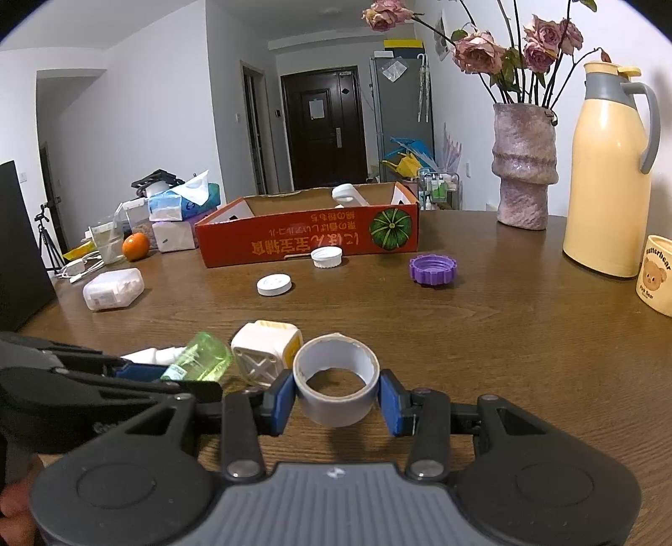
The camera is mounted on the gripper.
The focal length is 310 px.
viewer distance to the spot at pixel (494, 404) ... 3.3 inches
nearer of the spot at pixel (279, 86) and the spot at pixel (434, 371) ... The spot at pixel (434, 371)
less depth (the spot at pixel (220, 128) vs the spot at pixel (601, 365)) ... The spot at pixel (601, 365)
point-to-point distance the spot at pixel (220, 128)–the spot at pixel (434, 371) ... 121.6 inches
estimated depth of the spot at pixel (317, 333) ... 11.1 inches
